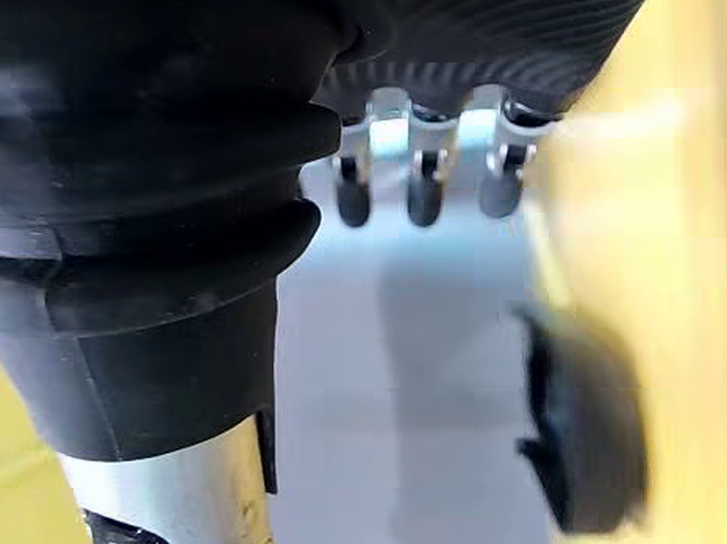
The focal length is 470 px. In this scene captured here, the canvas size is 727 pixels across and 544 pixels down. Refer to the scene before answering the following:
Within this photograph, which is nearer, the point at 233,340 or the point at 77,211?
the point at 77,211

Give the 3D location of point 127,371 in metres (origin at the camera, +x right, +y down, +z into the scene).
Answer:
(-0.037, 0.015, 0.073)

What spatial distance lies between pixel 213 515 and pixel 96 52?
0.080m

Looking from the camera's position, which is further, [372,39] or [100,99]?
[372,39]

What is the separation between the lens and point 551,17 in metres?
0.084

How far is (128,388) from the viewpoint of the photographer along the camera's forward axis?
0.074m

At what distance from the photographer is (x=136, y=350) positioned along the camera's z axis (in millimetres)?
71

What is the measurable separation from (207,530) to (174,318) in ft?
0.162

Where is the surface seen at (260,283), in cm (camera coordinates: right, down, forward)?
(-1.6, 0.2, 7.2)

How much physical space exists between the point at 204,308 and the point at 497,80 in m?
0.080

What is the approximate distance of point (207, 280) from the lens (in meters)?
0.063

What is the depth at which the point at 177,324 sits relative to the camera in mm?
72

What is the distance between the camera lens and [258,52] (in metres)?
0.055

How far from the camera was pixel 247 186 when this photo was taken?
6.3 centimetres

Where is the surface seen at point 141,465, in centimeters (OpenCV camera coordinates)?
(-3.9, 3.4, 8.1)

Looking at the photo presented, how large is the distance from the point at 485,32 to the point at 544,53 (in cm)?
1.7

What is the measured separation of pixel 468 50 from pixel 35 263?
0.080 meters

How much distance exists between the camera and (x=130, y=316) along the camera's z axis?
2.40 inches

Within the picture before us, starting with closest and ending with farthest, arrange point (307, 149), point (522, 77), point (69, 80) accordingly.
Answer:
point (69, 80) < point (307, 149) < point (522, 77)

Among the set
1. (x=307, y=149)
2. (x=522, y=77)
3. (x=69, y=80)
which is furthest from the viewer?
(x=522, y=77)

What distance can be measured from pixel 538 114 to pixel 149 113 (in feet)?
0.377

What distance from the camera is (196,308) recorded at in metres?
0.065

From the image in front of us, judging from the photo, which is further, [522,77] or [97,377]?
[522,77]
